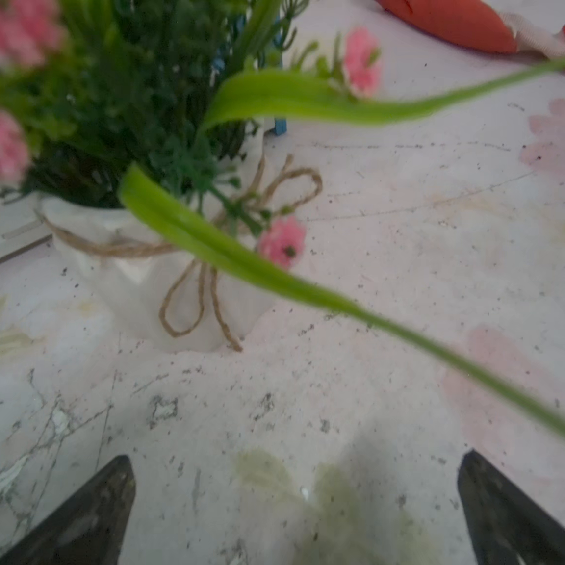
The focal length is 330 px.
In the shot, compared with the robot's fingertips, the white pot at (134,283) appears higher.
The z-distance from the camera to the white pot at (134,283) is 0.107 meters.
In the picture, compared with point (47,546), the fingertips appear higher.
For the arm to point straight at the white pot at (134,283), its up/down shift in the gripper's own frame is 0.040 meters up.
